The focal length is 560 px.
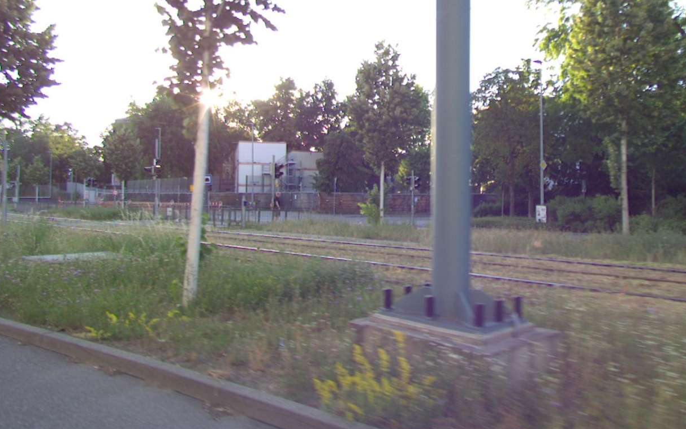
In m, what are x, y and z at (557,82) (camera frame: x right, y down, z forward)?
(13.38, -7.97, 33.56)

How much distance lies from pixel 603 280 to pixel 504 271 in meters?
1.77

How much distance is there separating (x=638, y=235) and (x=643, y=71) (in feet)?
15.7

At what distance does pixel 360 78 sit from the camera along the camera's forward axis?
21453mm

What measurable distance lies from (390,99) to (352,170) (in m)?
39.0

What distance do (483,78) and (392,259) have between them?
22663 millimetres

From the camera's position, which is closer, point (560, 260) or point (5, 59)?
point (560, 260)

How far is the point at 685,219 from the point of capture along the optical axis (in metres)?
24.7

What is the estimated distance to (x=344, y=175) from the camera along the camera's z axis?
59.6 meters

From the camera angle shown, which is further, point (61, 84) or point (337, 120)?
point (337, 120)

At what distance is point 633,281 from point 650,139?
24.9 feet

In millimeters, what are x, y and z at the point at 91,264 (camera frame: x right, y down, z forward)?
(-3344, 633, 8076)

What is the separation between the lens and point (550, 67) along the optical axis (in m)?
34.5

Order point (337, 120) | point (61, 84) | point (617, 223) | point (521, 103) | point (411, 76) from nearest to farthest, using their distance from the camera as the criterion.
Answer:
point (61, 84) < point (411, 76) < point (617, 223) < point (521, 103) < point (337, 120)

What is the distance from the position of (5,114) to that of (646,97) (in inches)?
612

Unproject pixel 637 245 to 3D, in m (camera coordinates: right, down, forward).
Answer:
(6.39, 0.68, 11.68)

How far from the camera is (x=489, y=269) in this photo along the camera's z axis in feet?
33.1

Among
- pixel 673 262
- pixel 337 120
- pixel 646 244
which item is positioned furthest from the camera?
pixel 337 120

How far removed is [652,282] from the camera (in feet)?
27.0

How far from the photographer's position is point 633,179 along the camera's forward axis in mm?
40792

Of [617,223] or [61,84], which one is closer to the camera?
[61,84]

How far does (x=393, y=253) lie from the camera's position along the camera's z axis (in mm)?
13563

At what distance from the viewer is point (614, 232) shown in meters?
25.6
